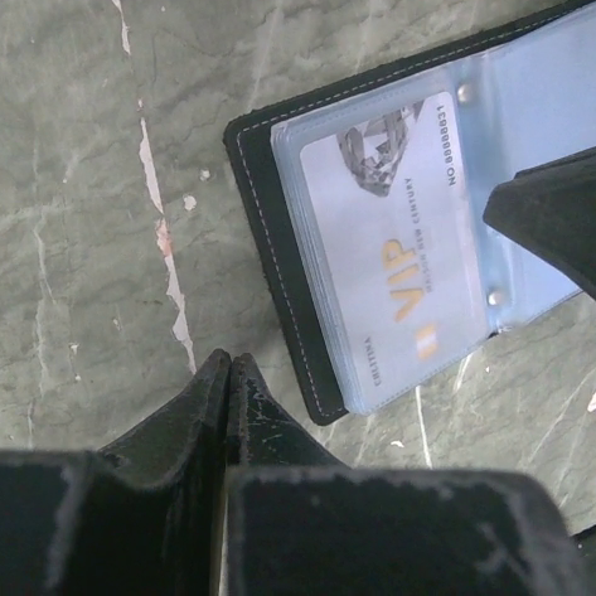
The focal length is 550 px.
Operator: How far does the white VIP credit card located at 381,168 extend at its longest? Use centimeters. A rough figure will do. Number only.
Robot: 9
